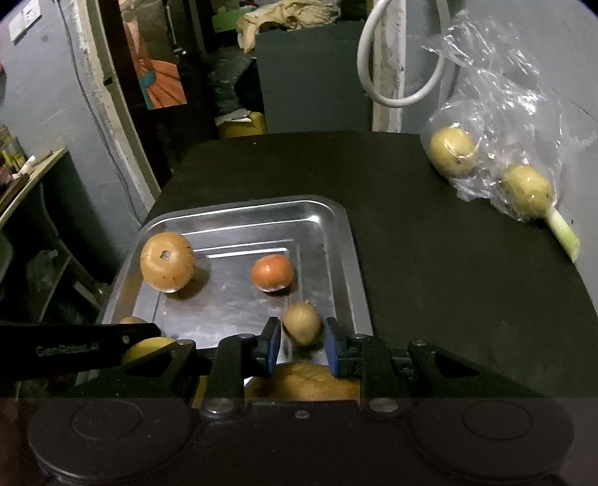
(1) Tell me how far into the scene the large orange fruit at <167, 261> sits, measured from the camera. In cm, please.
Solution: Looks like 19.1 cm.
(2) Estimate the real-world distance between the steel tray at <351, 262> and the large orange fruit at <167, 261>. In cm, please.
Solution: Just about 13.7 cm.
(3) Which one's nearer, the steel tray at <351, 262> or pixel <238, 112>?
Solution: It's the steel tray at <351, 262>.
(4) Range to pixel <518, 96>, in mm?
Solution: It's about 172 mm away.
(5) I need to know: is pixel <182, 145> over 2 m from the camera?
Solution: No.
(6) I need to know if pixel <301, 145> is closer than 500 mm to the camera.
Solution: Yes.
